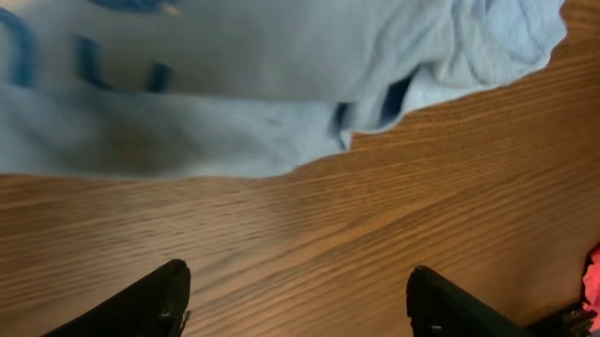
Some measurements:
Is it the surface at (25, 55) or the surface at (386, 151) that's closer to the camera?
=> surface at (25, 55)
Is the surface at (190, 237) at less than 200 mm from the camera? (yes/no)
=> yes
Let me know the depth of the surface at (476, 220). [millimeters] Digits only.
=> 227
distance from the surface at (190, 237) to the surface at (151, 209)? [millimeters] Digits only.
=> 23
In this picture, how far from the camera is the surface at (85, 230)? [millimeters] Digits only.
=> 127
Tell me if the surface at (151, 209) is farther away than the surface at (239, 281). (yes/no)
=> no
